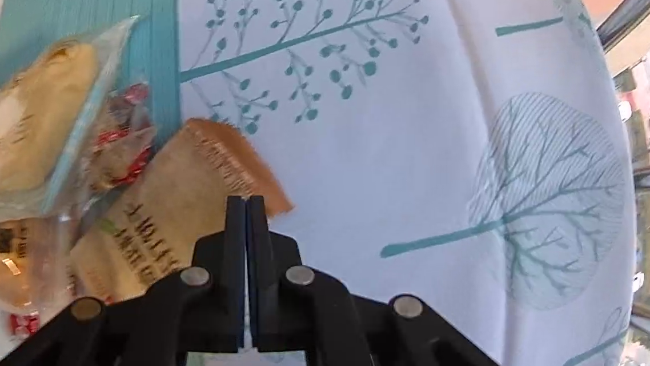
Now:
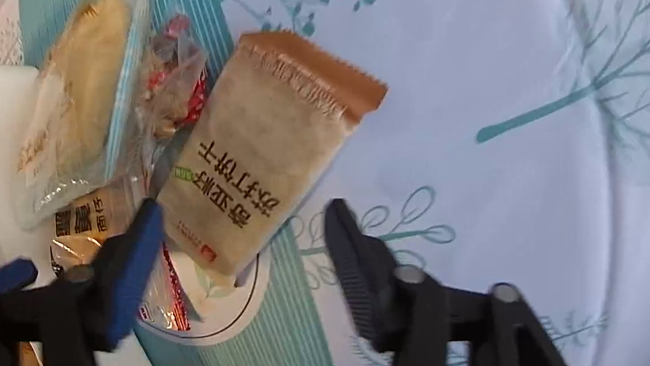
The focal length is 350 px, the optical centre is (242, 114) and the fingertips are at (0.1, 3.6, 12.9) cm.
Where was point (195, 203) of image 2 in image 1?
[110, 256]
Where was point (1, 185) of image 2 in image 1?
out of view
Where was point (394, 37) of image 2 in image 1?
[324, 152]
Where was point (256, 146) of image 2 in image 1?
[177, 218]
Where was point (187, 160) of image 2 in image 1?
[114, 215]
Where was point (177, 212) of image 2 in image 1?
[93, 260]
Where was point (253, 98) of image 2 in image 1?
[185, 175]
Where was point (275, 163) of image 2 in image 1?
[190, 237]
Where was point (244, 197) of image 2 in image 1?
[155, 260]
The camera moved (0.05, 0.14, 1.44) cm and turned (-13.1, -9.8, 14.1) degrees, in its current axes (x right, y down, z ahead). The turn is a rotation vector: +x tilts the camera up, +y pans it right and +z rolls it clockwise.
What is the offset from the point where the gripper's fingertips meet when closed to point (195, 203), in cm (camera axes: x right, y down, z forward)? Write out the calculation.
Same point in image 1: (110, 256)
Lens distortion: too large to triangulate
Depth by eye ≈ 15.6 cm
Right of the camera ≈ -2.2 cm
Down from the camera ≈ 4.1 cm
Offset = (right, down, depth) - fingertips = (-2.2, 4.1, 15.6) - (0.1, 3.6, 12.9) = (-2.3, 0.5, 2.7) cm
Between the fingers? no
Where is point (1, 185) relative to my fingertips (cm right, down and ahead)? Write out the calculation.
Same point in image 1: out of view, so can't triangulate
Depth by eye ≈ 21.8 cm
Right of the camera ≈ -18.5 cm
Down from the camera ≈ 5.4 cm
Offset = (right, down, depth) - fingertips = (-18.5, 5.4, 21.8) - (0.1, 3.6, 12.9) = (-18.6, 1.8, 8.9) cm
Between the fingers? no
